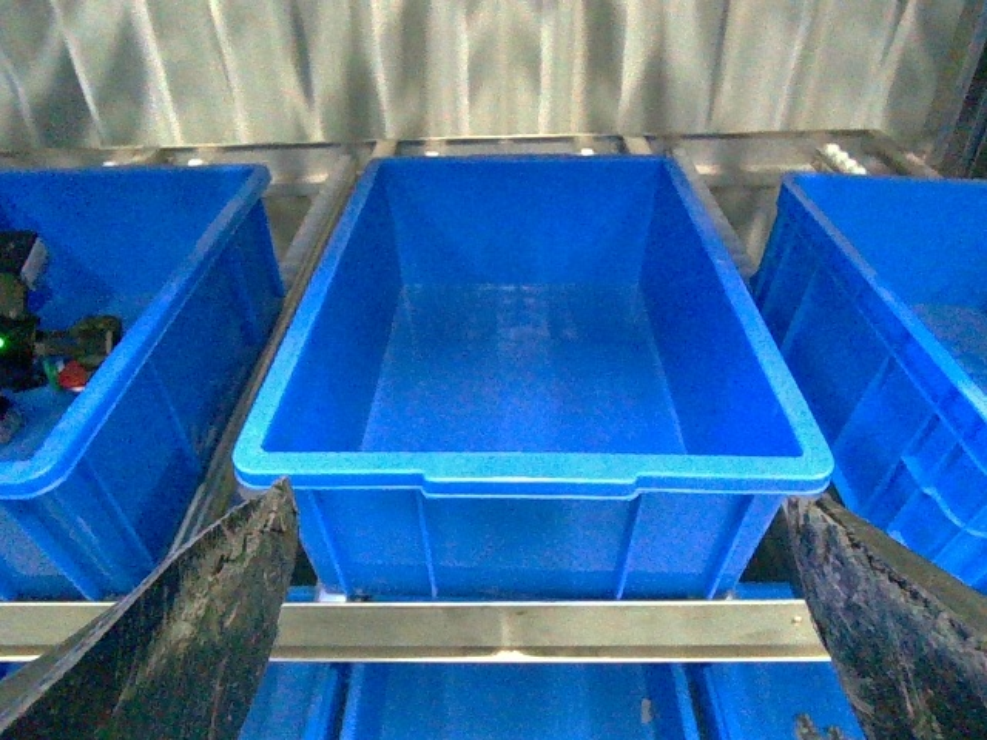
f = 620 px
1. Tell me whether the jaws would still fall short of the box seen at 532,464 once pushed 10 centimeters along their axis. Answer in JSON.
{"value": true}
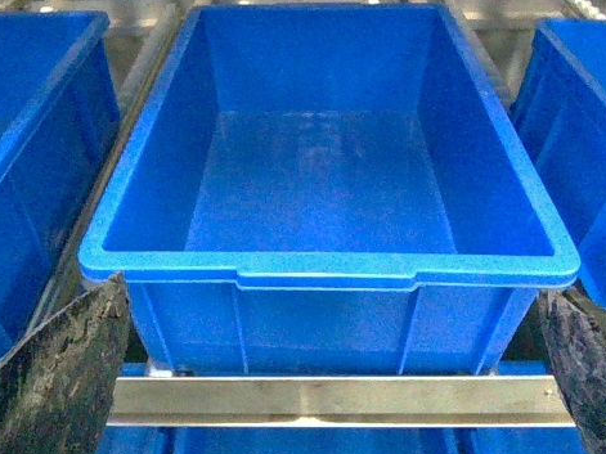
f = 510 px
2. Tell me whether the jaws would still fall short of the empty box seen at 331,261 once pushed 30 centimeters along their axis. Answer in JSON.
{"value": false}
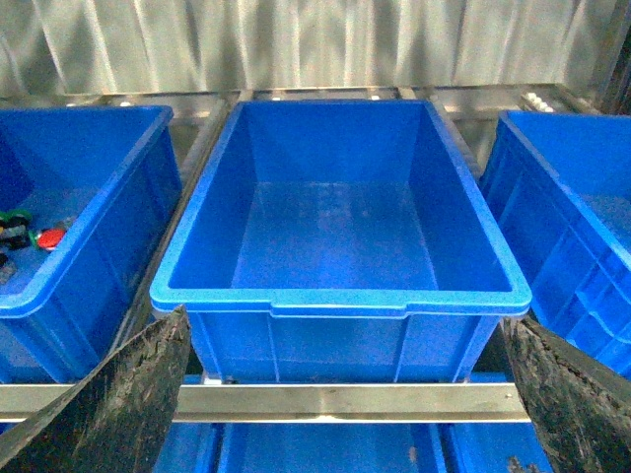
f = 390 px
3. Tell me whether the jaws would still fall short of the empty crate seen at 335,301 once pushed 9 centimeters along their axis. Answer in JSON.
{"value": true}
